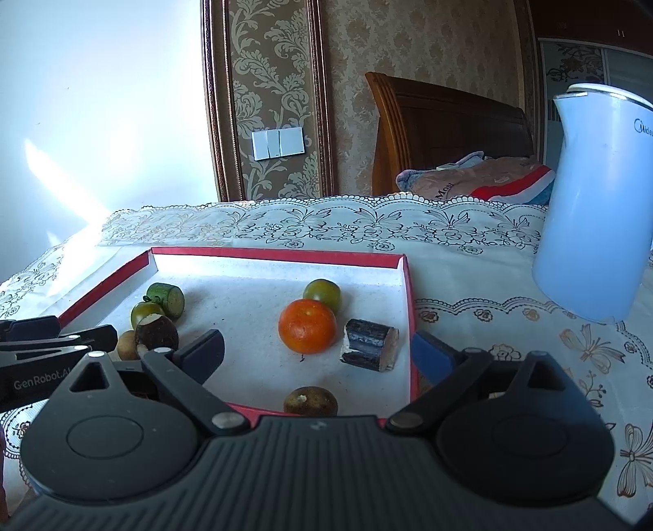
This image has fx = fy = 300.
Q1. Which one's nearer, the spot at (431,279) or the spot at (512,160)?
A1. The spot at (431,279), I think.

Q2. Which one's nearer, the spot at (287,319) or the spot at (198,168)?
A2. The spot at (287,319), I think.

Q3. Which one's nearer, the spot at (285,409) or the spot at (446,216)?
A3. The spot at (285,409), I think.

Q4. How far off is the spot at (287,319) from the spot at (446,216)?
A4. Close to 36.6 cm.

Q5. What distance separates the spot at (398,77) from the camera?
A5. Its depth is about 112.0 cm.

